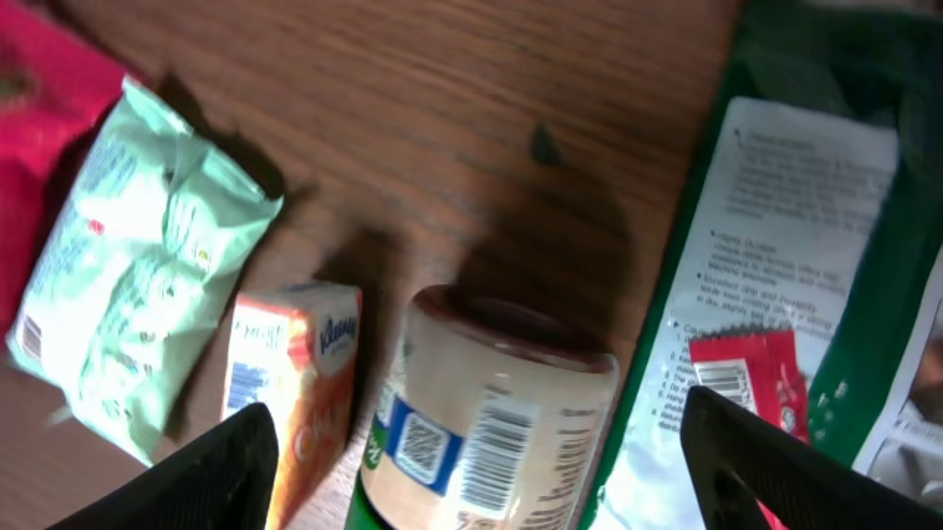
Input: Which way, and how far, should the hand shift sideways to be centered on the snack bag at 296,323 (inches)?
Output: left 1.9 inches
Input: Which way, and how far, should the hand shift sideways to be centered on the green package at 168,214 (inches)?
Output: left 4.2 inches
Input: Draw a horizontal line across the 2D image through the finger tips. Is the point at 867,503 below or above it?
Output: below
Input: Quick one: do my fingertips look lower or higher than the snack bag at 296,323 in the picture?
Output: lower
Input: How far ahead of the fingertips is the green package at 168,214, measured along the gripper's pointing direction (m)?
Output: approx. 0.088 metres
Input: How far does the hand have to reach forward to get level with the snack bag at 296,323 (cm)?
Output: approx. 4.4 centimetres
